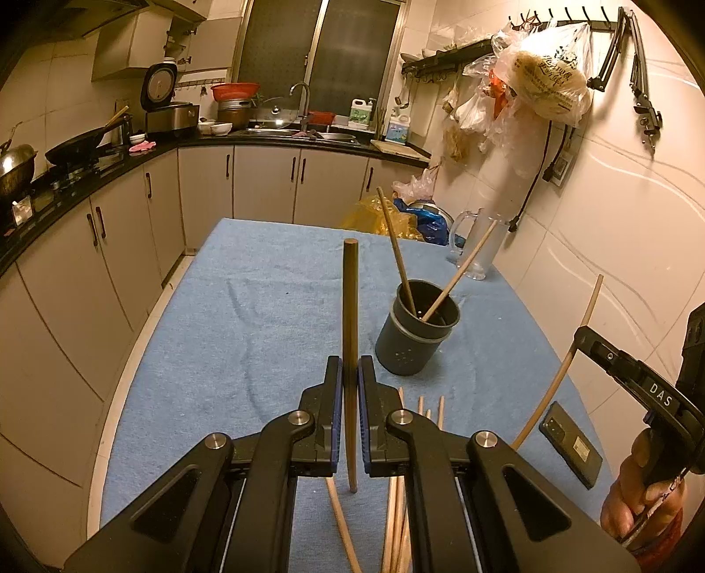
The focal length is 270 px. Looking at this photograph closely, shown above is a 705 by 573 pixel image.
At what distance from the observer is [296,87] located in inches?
58.57

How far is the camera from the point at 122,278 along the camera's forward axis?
857 mm

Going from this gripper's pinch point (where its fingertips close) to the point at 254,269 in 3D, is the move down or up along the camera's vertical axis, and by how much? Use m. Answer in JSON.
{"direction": "up", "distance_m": 0.078}

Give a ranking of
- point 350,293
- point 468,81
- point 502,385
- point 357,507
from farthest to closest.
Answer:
point 468,81 → point 502,385 → point 357,507 → point 350,293

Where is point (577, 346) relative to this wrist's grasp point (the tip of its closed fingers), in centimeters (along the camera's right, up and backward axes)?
(18.1, -0.7, -2.6)

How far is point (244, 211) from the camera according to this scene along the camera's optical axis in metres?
1.460

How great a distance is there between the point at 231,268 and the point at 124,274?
2.889ft

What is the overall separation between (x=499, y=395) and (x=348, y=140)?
1550 mm

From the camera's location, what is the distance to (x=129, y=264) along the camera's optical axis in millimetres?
903

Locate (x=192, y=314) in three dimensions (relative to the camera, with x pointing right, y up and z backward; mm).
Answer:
(-227, -29, -344)

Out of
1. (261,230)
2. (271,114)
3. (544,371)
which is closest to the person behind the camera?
(544,371)

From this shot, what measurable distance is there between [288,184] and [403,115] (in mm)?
945

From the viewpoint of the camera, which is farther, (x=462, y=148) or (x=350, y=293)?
(x=462, y=148)

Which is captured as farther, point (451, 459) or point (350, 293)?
point (350, 293)

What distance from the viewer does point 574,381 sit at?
1.526 ft

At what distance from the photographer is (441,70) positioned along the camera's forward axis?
3.530 ft

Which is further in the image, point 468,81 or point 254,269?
point 468,81

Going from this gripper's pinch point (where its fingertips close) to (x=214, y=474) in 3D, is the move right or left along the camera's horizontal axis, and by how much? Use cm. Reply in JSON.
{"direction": "left", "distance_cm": 3.3}

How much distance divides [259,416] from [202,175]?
4.867 feet

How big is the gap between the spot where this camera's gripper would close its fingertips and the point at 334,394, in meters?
0.040

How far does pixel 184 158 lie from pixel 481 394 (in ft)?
5.451

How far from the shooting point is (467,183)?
1.006 meters

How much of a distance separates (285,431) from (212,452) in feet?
0.074

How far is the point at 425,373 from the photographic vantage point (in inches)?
13.84

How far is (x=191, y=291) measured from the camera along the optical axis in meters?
0.376

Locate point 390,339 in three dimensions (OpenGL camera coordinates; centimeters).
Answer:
(4.9, -5.6, -32.5)

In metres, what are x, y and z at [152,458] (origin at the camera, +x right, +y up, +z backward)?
(-0.199, -0.166, -0.181)
